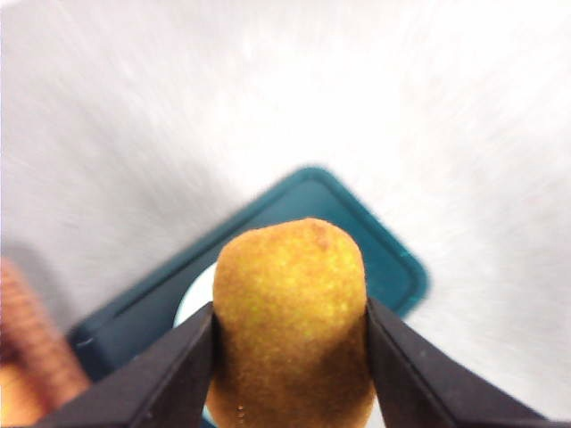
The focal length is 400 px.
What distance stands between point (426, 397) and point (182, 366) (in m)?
0.052

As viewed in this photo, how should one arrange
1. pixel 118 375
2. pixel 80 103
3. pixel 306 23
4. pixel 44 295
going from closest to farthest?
1. pixel 118 375
2. pixel 44 295
3. pixel 80 103
4. pixel 306 23

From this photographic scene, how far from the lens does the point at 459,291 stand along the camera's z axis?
1.200 ft

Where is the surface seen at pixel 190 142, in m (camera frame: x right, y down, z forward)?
(-0.102, -0.072, 0.405)

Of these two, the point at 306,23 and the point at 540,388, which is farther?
the point at 306,23

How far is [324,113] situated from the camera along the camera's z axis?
43.6 cm

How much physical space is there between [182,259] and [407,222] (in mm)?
212

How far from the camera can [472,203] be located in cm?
40.6

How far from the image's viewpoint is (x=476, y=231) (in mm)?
393

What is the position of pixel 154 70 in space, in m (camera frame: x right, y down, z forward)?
(-0.147, -0.154, 0.436)

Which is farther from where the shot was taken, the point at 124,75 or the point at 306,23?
the point at 306,23

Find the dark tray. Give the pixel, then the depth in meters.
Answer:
(375, 242), 0.376 meters

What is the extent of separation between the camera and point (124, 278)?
0.342 metres

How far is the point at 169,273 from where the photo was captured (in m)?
0.345

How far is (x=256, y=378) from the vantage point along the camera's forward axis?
0.362 feet

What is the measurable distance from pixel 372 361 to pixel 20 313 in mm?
251

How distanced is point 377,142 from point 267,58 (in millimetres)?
159

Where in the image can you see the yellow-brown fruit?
(290,322)

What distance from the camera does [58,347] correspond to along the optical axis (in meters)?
0.261
